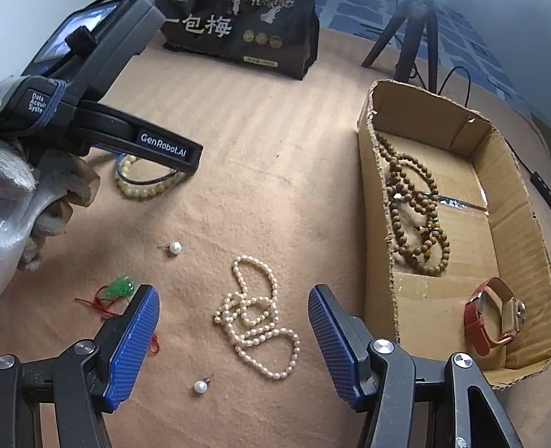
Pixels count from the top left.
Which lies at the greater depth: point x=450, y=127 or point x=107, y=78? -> point x=450, y=127
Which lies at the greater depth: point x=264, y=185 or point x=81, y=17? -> point x=264, y=185
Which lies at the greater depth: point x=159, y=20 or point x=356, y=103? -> point x=356, y=103
